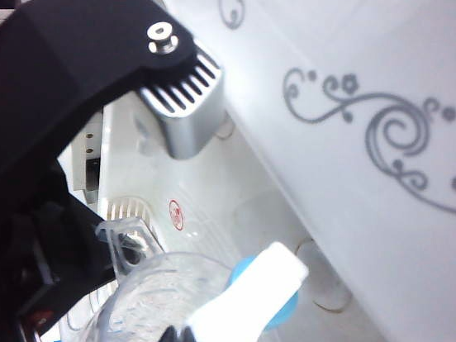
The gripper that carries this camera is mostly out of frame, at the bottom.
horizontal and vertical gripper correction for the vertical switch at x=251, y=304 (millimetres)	right 20, up 2
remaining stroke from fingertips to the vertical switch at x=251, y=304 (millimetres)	7
